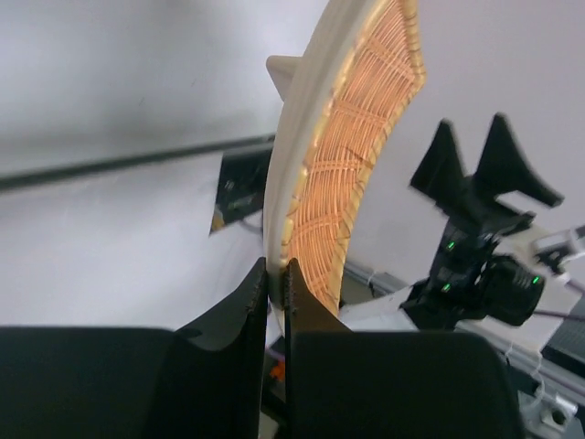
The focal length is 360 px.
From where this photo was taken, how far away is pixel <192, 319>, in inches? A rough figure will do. Looks like 24 inches.
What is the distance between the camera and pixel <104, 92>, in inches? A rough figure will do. About 13 inches.
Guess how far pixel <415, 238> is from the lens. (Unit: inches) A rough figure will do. I'd estimate 31 inches.
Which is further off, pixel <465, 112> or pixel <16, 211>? The more distant is pixel <465, 112>.
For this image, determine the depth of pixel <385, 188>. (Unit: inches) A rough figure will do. Roughly 31 inches.
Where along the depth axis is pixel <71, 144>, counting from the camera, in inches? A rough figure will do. Depth: 13 inches.
